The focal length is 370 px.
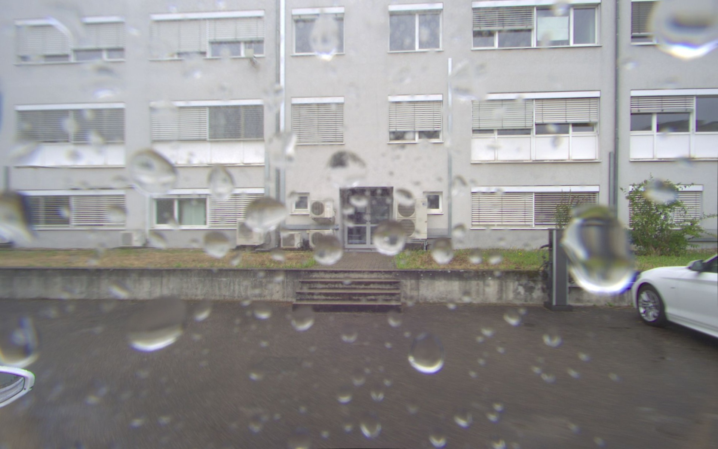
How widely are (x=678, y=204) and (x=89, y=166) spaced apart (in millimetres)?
19158

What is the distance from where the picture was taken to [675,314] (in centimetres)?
527

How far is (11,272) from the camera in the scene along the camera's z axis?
8.00m

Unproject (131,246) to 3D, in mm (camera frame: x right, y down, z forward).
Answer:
(-8228, 504, 13218)

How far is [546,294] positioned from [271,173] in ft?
31.4

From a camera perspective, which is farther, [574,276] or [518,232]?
[518,232]

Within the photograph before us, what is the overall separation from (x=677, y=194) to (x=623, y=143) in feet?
9.75

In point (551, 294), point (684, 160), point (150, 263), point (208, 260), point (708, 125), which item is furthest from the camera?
point (708, 125)

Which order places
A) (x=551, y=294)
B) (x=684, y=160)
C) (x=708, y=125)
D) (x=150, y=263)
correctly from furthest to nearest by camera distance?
(x=708, y=125), (x=684, y=160), (x=150, y=263), (x=551, y=294)

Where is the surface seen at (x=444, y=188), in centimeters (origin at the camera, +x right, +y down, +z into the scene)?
(296, -144, 1272)

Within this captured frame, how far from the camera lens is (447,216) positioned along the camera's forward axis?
12714 mm

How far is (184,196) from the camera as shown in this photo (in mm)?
13440

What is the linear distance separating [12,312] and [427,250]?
1047 cm

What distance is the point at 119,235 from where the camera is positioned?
535 inches

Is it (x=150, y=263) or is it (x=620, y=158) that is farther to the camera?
(x=620, y=158)

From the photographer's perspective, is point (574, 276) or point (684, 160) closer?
point (574, 276)

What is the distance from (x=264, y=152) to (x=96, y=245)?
7.12 m

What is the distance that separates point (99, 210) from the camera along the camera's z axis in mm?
13710

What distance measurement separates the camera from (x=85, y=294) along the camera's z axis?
7.88m

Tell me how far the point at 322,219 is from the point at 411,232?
3.20 meters

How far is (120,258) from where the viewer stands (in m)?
9.84

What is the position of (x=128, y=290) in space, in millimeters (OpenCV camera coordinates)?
(-4892, 1196, 7790)

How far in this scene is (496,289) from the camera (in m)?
7.24
